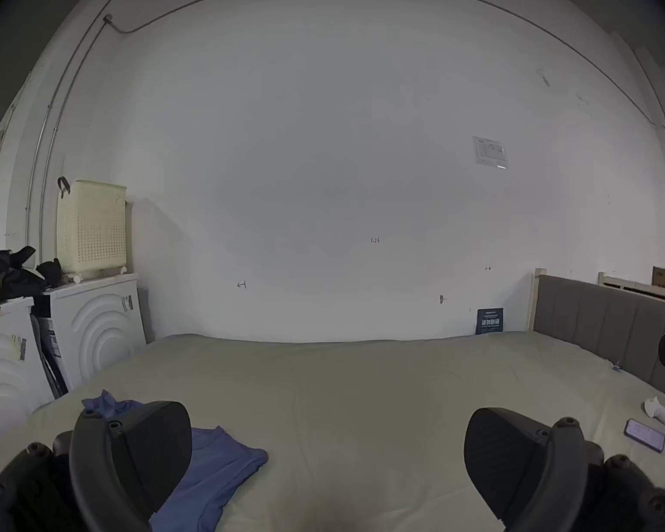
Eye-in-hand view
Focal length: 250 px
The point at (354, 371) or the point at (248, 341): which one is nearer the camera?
the point at (354, 371)
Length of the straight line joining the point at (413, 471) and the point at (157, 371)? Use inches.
about 34.1 inches
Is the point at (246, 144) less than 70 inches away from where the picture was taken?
yes
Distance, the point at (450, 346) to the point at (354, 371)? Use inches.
about 18.7 inches
